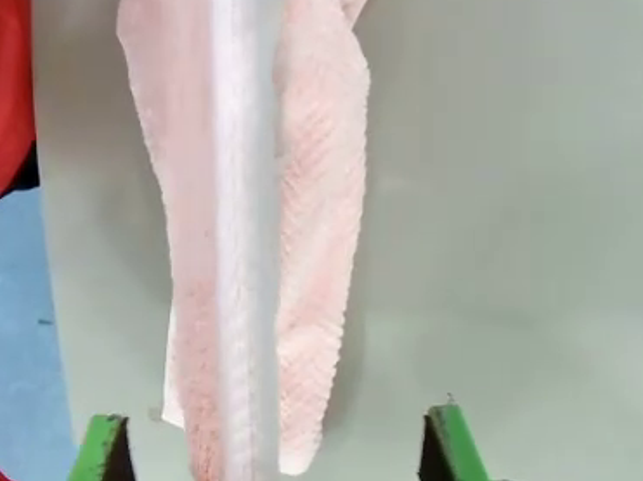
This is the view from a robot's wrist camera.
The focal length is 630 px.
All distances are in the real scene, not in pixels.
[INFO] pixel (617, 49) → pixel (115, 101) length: 40 centimetres
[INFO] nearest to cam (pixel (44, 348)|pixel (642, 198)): pixel (642, 198)
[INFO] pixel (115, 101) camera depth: 50 centimetres
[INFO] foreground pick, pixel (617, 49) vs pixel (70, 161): pixel (617, 49)
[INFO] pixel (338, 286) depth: 48 centimetres
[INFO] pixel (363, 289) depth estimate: 50 centimetres
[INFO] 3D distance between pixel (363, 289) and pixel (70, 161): 28 centimetres
